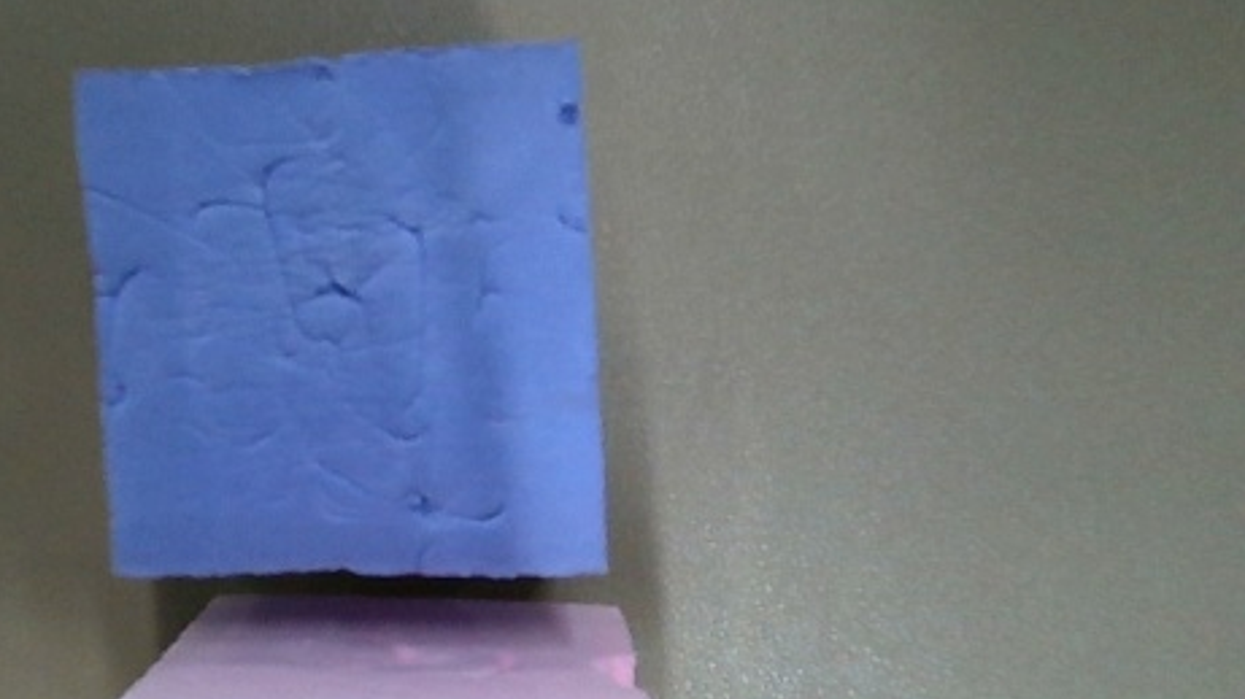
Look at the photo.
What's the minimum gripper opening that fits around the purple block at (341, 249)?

5.7 cm

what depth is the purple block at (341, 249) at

12.1 cm

